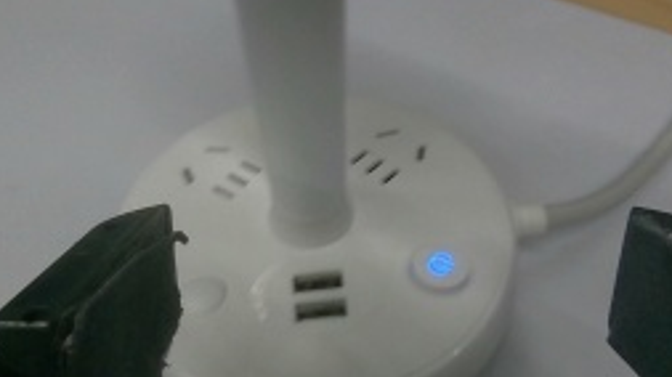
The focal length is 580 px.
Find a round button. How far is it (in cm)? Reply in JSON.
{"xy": [442, 266], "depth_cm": 15.0}
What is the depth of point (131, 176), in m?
0.22
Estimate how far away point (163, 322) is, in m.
0.09
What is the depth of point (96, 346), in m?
0.07
